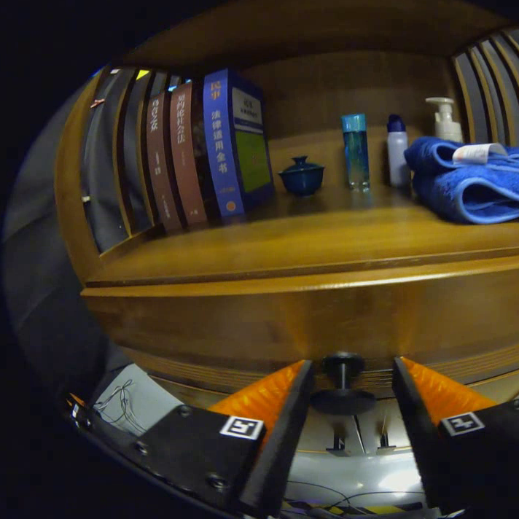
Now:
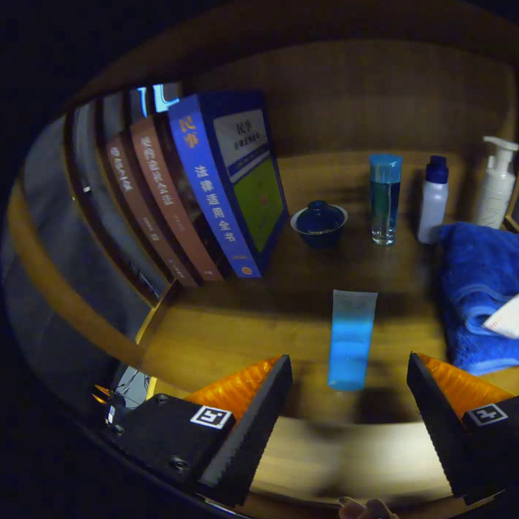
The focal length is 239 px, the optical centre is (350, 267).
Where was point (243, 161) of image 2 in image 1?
[245, 122]
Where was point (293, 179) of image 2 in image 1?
[279, 156]
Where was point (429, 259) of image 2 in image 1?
[405, 193]
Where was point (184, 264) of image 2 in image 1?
[176, 197]
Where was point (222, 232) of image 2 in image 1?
[218, 164]
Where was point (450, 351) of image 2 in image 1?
[442, 215]
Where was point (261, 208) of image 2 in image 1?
[252, 161]
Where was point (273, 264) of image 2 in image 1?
[257, 208]
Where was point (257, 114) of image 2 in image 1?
[257, 102]
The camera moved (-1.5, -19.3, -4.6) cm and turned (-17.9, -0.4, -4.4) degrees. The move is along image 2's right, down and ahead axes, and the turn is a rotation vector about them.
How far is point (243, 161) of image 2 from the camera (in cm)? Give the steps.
Match in image 1: (245, 122)
Lens distortion: too large to triangulate
Estimated depth ≈ 21.9 cm
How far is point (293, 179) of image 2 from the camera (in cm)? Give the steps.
Match in image 1: (279, 156)
Lens distortion: too large to triangulate
Estimated depth ≈ 34.8 cm
